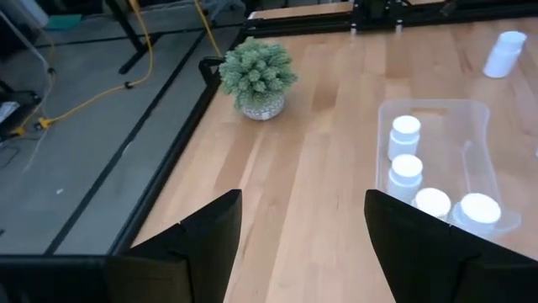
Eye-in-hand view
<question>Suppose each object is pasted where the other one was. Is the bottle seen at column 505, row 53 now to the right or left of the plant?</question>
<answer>left</answer>
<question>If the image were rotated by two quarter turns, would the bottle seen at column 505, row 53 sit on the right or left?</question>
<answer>left</answer>
